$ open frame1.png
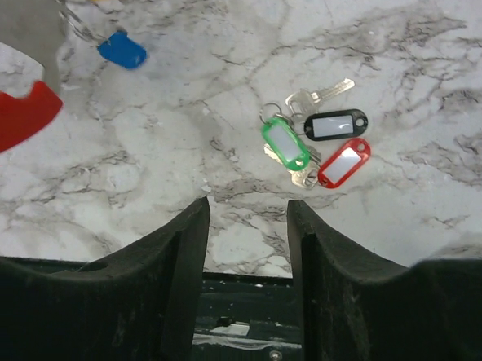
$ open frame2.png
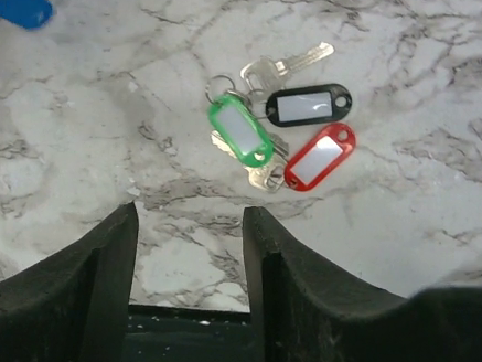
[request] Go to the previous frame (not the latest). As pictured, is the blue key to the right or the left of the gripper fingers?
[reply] Left
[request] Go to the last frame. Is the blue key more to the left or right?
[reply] Left
